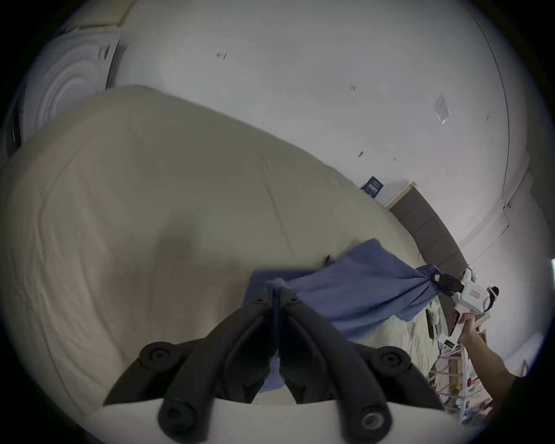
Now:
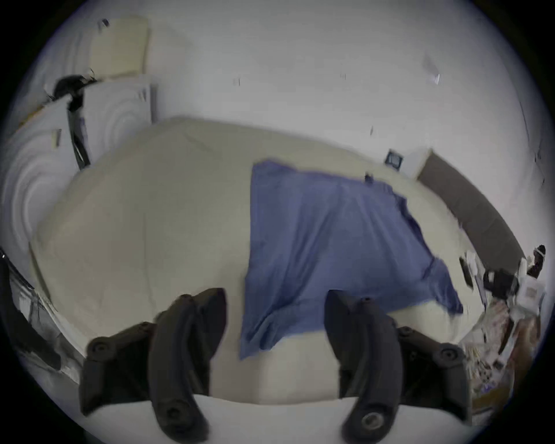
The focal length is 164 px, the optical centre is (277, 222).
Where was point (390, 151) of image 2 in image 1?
[372, 178]
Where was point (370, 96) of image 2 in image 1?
[372, 115]
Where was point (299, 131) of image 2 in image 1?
[279, 134]
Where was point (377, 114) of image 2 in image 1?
[372, 137]
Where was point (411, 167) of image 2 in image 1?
[387, 196]
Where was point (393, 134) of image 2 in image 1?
[380, 162]
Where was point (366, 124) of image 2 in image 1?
[356, 144]
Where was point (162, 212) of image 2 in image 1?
out of view
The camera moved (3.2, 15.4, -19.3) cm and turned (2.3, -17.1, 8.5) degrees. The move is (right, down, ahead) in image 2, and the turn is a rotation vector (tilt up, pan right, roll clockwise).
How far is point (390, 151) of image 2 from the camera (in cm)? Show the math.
Match in image 1: (372, 178)
Lens distortion: too large to triangulate
Depth ≈ 101.5 cm
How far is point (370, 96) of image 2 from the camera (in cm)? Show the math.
Match in image 1: (372, 115)
Lens distortion: too large to triangulate
Depth ≈ 76.3 cm
